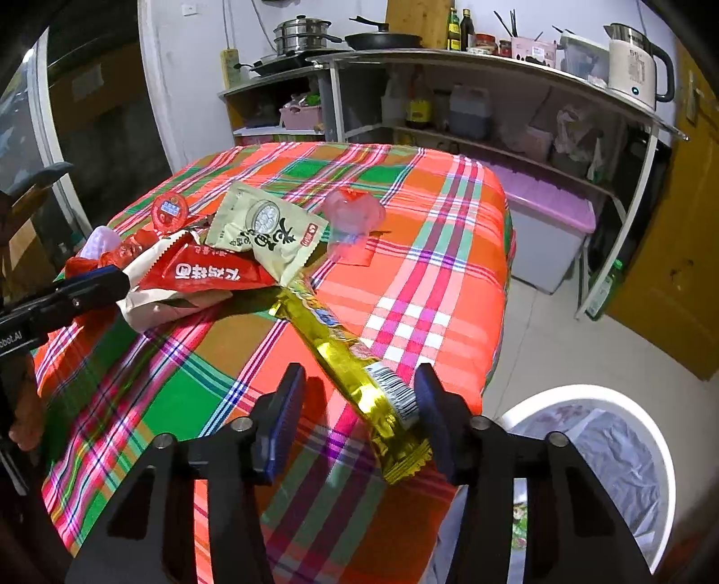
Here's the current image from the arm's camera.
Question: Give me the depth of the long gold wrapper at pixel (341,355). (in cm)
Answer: 11.6 centimeters

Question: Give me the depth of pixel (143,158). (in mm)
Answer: 1663 millimeters

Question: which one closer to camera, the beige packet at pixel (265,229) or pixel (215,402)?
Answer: pixel (215,402)

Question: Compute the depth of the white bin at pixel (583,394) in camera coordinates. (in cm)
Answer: 15.0 centimeters

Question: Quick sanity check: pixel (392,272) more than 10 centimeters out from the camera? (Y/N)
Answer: Y

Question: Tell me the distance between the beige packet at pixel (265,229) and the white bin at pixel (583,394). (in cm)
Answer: 27.4 centimeters

